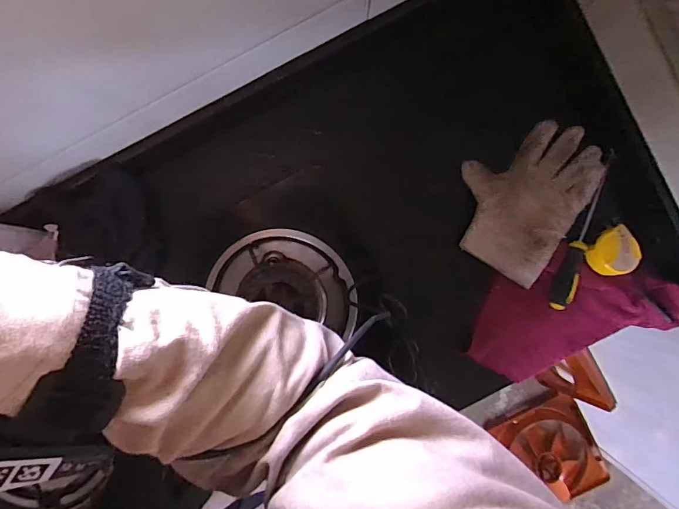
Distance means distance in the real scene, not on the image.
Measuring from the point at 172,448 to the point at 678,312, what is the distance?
739 mm

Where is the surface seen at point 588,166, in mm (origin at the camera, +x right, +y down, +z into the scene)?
(364, -129, 622)

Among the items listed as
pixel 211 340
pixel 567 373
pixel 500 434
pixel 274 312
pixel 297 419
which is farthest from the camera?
pixel 500 434

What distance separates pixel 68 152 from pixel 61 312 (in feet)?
1.504

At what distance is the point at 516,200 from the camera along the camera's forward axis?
2.078 ft

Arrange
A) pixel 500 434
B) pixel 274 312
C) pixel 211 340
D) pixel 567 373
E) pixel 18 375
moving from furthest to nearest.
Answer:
pixel 500 434
pixel 567 373
pixel 274 312
pixel 211 340
pixel 18 375

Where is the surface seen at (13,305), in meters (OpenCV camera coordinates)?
(-0.131, 0.020, 0.171)

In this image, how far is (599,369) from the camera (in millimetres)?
1113

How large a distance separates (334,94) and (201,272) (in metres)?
0.343

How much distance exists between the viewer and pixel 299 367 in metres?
0.262

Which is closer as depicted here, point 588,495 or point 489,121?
point 489,121

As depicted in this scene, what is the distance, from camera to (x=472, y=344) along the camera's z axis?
25.68 inches

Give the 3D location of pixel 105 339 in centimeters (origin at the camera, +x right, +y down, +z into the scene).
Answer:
(-10.6, 3.9, 19.2)

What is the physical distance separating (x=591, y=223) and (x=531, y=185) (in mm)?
111

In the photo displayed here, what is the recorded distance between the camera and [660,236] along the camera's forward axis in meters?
0.637

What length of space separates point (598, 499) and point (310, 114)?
1699 mm

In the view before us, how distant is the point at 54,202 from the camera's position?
582 millimetres

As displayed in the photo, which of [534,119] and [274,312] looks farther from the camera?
[534,119]

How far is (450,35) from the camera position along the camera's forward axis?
0.673 m

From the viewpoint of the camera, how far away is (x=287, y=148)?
2.146 ft

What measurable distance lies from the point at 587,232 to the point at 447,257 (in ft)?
0.685

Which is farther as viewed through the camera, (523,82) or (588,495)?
(588,495)

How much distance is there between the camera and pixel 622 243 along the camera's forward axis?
628 mm
